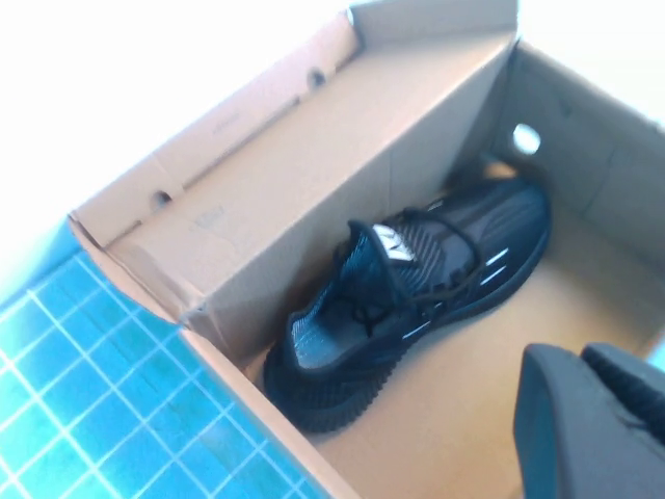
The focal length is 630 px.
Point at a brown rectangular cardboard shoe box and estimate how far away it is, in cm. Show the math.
Pixel: (230, 254)
Edge pixels: (245, 404), (571, 72)
Size in the image = √((571 - 245)² + (404 - 72)²) = 465 px
True size ≈ 32.3 cm
Depth = focal length · true size / size in the image = 630 · 32.3 / 465 = 43.8 cm
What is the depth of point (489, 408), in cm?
46.2
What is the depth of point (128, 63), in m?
0.456
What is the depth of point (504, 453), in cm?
44.3
